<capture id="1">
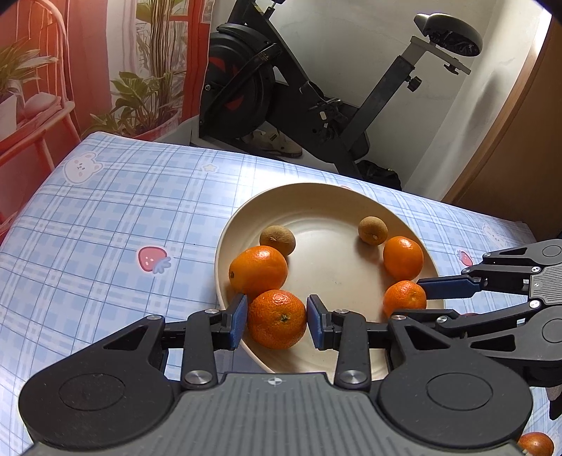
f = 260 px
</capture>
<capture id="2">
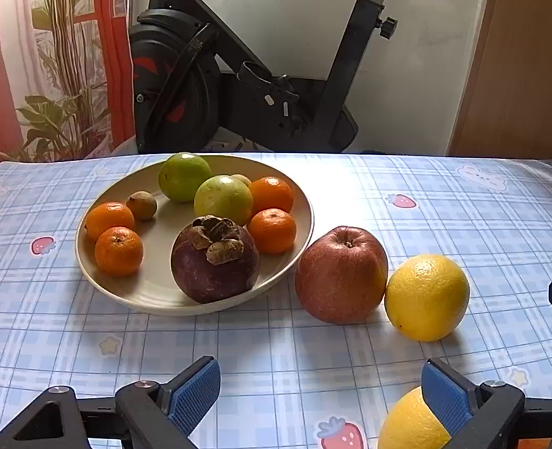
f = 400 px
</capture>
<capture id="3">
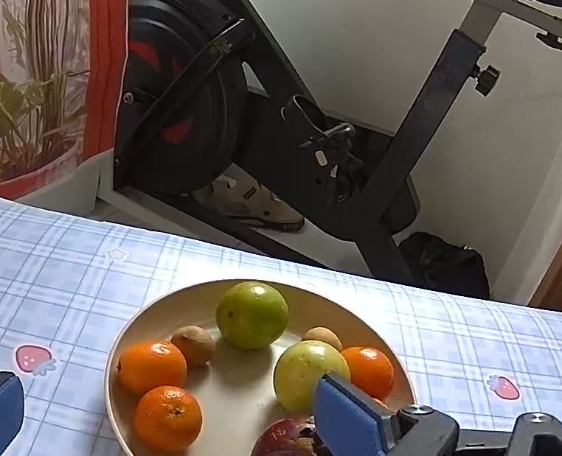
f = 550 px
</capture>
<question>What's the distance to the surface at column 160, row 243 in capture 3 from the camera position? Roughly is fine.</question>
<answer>about 46 cm</answer>
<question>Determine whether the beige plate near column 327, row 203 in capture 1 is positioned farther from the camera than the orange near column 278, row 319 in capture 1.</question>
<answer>yes</answer>
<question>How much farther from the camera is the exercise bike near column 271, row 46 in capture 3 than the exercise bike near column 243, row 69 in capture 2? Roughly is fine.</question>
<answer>21 cm</answer>
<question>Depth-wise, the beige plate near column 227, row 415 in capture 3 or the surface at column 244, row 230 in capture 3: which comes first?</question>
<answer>the beige plate near column 227, row 415 in capture 3</answer>
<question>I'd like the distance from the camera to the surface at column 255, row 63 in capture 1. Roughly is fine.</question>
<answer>about 76 cm</answer>
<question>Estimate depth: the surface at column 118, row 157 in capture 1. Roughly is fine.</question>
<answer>about 27 cm</answer>
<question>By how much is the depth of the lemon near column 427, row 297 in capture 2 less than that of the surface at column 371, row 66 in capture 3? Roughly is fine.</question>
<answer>104 cm</answer>
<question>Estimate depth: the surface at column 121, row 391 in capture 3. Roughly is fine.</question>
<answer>about 30 cm</answer>
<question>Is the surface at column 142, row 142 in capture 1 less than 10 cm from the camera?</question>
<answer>no</answer>
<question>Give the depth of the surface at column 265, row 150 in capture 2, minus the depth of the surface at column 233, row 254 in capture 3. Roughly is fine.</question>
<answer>80 cm</answer>
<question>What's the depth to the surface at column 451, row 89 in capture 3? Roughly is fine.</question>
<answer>about 90 cm</answer>
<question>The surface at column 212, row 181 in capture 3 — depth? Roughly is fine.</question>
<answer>about 134 cm</answer>
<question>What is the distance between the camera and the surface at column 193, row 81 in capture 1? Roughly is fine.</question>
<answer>about 77 cm</answer>
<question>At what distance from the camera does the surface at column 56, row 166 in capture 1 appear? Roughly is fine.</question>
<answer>about 47 cm</answer>
